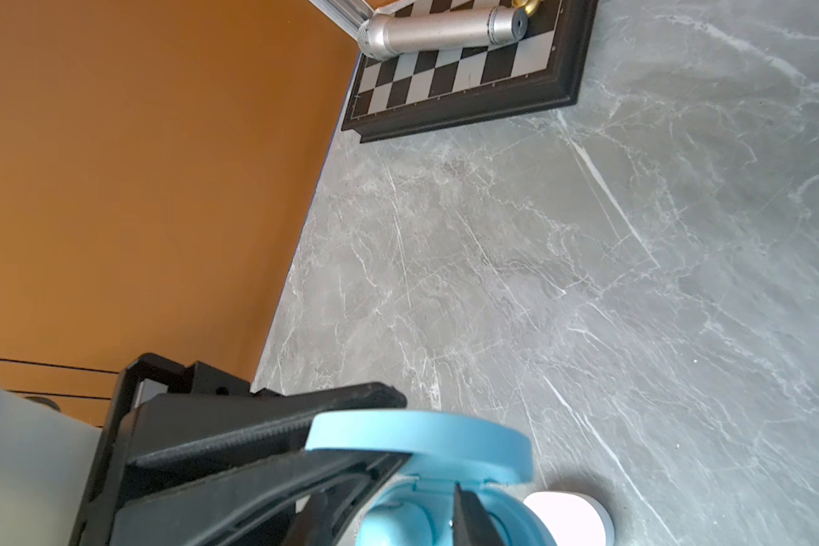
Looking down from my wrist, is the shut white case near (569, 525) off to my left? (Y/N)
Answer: N
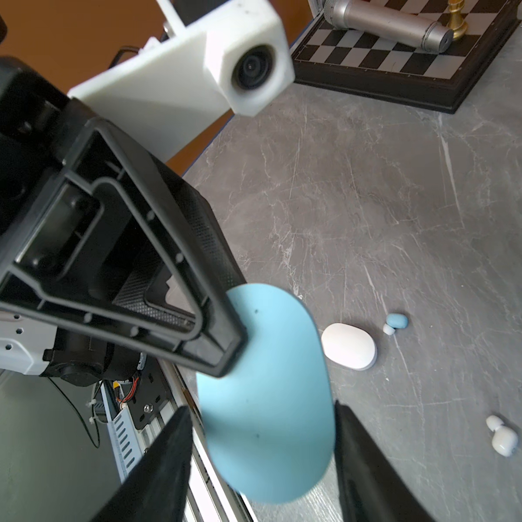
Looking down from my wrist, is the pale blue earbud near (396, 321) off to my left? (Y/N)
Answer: N
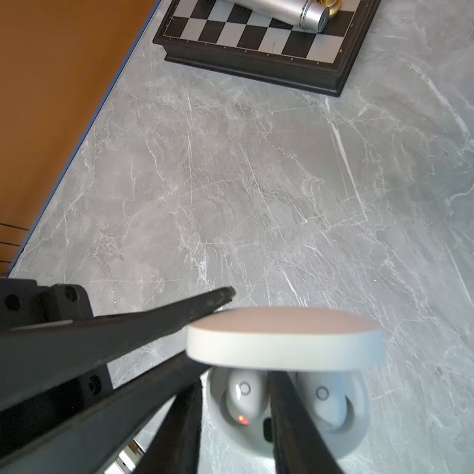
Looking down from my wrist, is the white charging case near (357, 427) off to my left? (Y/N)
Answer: N
